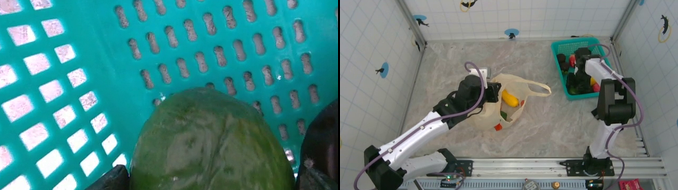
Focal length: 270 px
**Question:** Where does the glossy green fruit at pixel (x=215, y=176) sit relative to the end effector, in its frame, along all three axes? Reply in plain English.
**Answer:** The fingertips will meet the glossy green fruit at pixel (x=215, y=176) after a gripper-frame move of 0.1 cm to the right, 1.0 cm up and 0.9 cm back.

